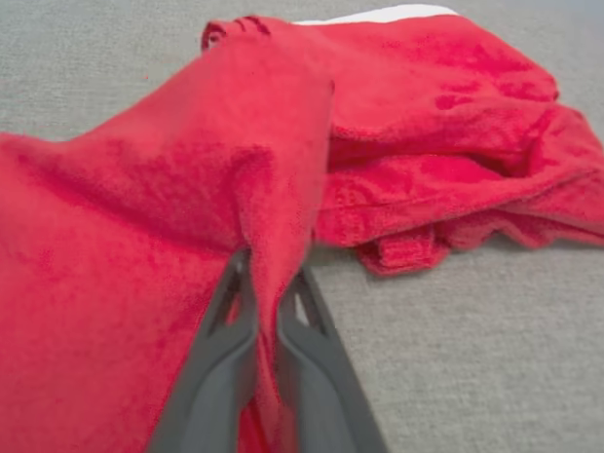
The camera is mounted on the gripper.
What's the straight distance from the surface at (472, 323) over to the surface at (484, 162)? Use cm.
6.1 cm.
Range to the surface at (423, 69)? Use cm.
22.6 cm.
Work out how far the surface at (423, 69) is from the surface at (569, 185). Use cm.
8.5 cm.
